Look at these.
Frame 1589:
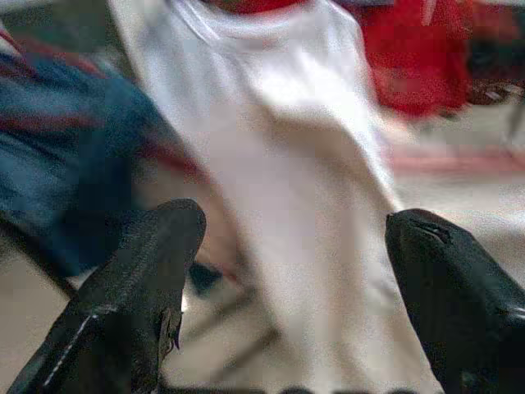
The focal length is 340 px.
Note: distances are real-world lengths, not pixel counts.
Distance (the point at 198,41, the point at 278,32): 128 millimetres
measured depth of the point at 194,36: 515 millimetres
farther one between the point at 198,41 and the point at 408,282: the point at 198,41
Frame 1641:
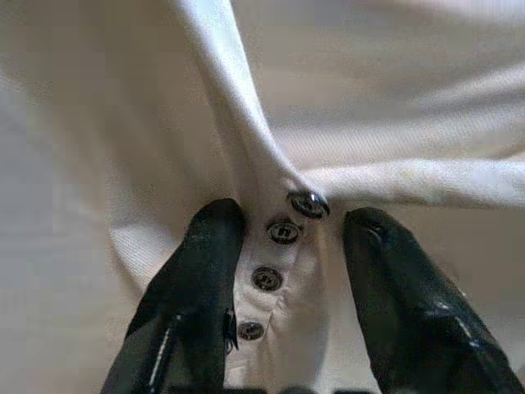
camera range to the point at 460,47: 78 millimetres
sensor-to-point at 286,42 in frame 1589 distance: 515 millimetres
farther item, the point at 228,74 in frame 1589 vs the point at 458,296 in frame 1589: the point at 228,74 in frame 1589
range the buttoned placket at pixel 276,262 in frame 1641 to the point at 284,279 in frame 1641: 7 millimetres
